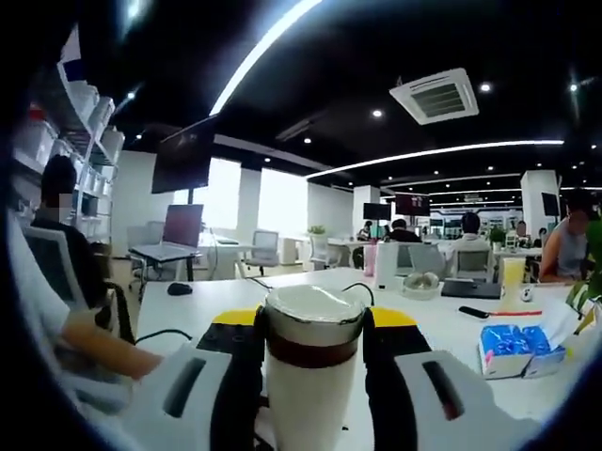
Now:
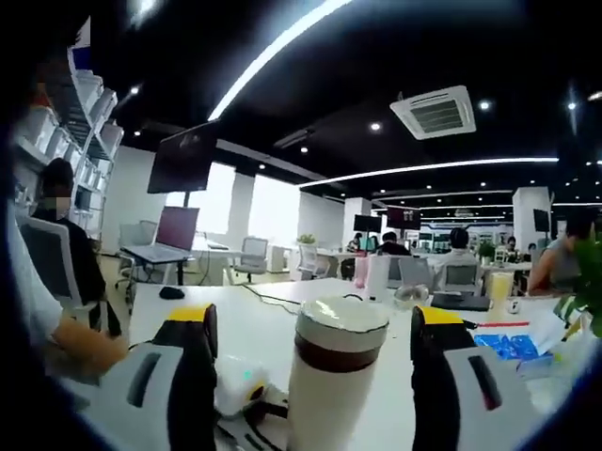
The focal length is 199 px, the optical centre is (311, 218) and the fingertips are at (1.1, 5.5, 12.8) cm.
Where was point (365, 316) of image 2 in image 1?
[338, 308]
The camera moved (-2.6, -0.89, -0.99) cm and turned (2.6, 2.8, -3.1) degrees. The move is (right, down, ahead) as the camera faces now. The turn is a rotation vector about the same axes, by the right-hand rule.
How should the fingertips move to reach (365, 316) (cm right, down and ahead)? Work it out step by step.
Same point in image 1: (338, 308)
Lens distortion: too large to triangulate
Depth by eye ≈ 10.8 cm
Right of the camera ≈ 3.3 cm
Down from the camera ≈ 6.0 cm
Offset = (right, down, depth) - fingertips = (3.3, 6.0, 10.8) - (1.1, 5.5, 12.8) = (2.2, 0.5, -2.0) cm
Between the fingers? maybe
